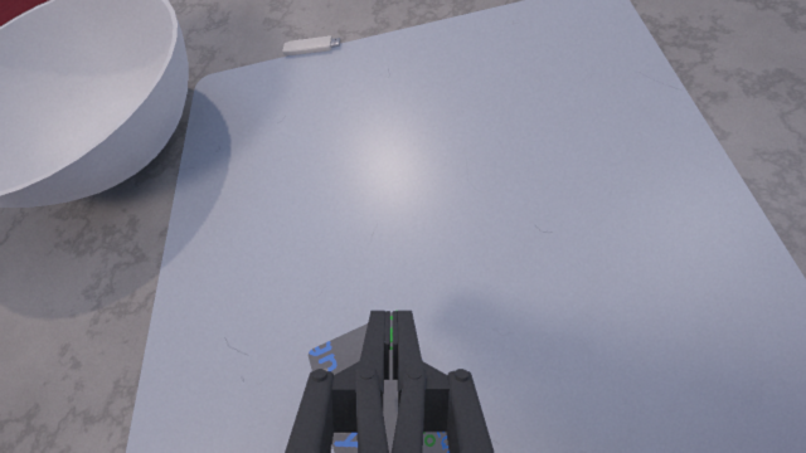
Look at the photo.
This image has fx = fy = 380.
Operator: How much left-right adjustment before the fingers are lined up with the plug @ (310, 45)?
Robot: Left 6.4 centimeters
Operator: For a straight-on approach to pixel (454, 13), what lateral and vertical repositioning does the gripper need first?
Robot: Right 5.0 centimeters; up 15.9 centimeters
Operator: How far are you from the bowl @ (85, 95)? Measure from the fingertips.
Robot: 33.2 centimeters
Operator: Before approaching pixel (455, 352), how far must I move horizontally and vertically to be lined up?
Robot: Right 3.1 centimeters; down 2.3 centimeters
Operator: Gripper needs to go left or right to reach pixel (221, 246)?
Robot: Left
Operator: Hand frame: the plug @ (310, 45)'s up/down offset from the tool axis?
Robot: Up 13.5 centimeters
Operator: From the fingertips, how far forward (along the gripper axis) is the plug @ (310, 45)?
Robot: 18.9 centimeters
